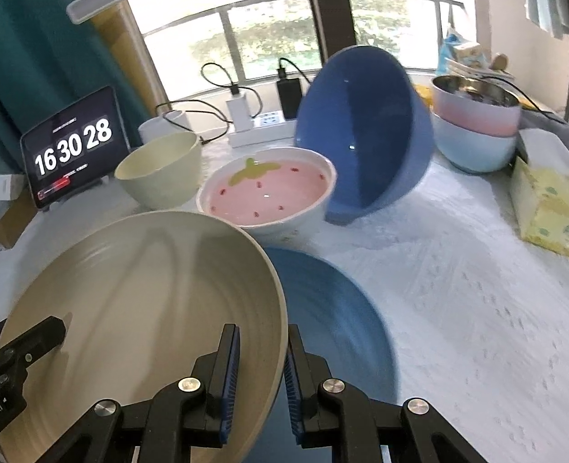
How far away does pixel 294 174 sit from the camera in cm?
27.3

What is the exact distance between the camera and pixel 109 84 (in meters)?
0.393

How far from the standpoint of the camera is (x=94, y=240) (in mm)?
165

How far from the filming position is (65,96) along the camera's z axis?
1.297 feet

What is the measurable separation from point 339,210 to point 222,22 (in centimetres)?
186.9

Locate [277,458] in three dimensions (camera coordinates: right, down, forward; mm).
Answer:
(0, 128, 121)

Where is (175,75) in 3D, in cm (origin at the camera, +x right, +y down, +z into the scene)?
(-75.9, -116.2, 169.9)

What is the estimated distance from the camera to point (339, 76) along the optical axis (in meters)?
0.259

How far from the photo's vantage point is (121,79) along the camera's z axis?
38.8cm

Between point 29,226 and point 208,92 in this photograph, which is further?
point 208,92

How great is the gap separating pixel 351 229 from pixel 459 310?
0.121m

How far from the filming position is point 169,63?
161.8 centimetres

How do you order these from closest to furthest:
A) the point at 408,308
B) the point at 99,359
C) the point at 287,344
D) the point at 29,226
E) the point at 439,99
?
the point at 287,344
the point at 99,359
the point at 408,308
the point at 439,99
the point at 29,226

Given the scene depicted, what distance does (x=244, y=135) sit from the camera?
417mm

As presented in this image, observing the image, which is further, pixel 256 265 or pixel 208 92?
pixel 208 92

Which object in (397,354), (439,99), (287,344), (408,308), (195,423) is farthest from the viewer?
(439,99)

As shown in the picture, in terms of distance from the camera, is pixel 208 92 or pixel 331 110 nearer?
pixel 331 110

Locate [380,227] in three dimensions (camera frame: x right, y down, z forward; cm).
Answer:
(8.9, -0.5, 24.7)

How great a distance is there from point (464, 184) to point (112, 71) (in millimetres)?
567

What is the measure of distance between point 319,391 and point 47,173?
1.969 ft

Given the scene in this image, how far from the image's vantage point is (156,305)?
0.152 metres

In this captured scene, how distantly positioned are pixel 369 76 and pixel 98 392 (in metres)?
0.329

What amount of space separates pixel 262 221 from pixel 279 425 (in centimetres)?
19.0
